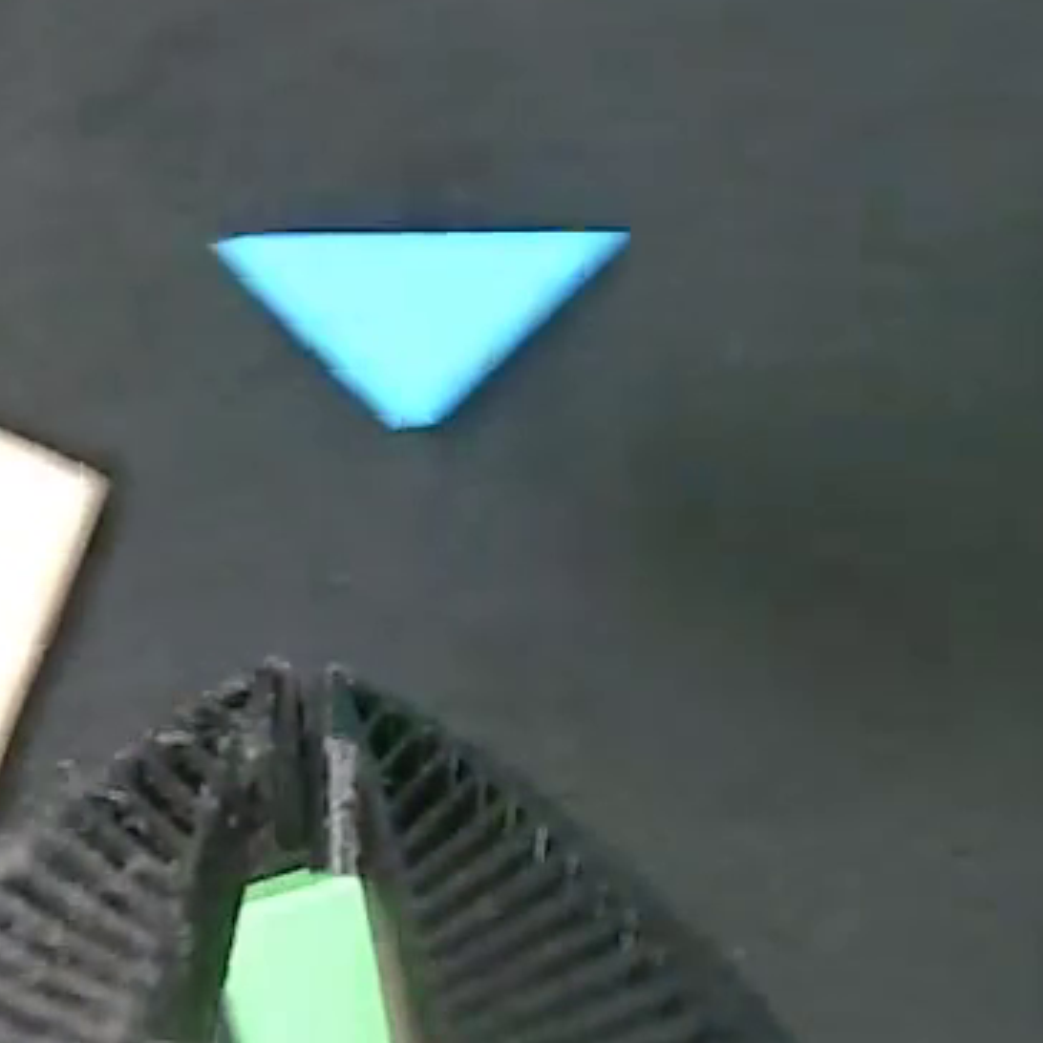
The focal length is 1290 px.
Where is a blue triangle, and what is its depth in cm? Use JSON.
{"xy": [411, 316], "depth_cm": 16.2}
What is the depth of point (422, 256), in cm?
16.0
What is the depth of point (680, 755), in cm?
18.3
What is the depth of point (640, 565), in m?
0.177
